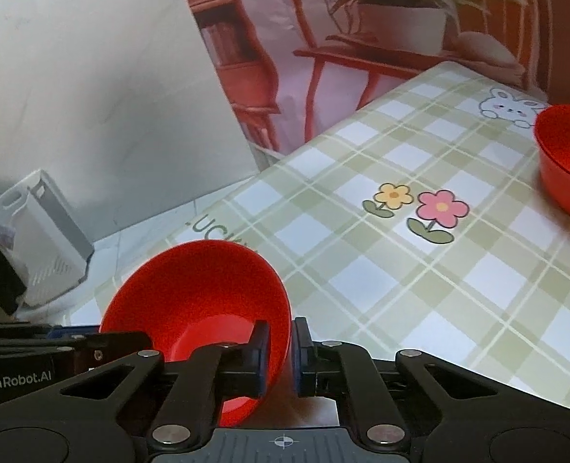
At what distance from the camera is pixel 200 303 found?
204 millimetres

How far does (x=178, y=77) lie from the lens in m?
0.925

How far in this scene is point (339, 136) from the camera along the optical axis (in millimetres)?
381

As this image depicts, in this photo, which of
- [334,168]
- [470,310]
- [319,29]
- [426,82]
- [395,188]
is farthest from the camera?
[319,29]

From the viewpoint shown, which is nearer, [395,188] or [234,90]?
[395,188]

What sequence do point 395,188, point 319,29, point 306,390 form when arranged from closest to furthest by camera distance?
point 306,390, point 395,188, point 319,29

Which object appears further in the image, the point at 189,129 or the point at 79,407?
the point at 189,129

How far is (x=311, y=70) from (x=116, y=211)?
0.883 meters

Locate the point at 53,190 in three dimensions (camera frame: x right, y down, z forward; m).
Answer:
(-0.791, -0.145, 1.053)

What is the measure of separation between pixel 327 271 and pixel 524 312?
0.152 meters

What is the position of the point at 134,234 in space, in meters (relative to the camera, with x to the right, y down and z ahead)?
(-0.550, 0.011, 1.245)

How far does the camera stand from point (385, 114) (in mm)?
387

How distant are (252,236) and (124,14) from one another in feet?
2.743

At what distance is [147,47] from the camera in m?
0.849

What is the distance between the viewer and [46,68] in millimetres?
795

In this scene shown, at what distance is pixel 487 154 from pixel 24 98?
1.153 metres

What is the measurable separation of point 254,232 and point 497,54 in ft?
1.344

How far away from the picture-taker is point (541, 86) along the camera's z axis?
37.1 centimetres

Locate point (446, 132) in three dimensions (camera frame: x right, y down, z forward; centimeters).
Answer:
(16.8, -10.3, 34.0)

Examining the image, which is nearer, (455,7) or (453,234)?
(453,234)

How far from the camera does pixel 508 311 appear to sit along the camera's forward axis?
0.210 metres

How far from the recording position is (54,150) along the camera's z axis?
0.975 metres

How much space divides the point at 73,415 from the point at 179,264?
147mm
